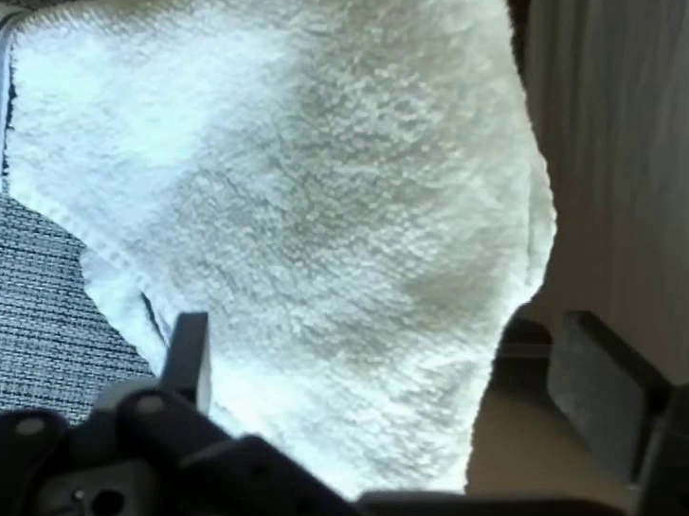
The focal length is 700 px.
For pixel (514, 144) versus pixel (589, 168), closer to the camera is pixel (514, 144).
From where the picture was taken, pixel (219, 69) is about 17.7 cm away.
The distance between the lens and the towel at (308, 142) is 16.5 cm.
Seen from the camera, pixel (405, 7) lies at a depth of 15.4 cm.
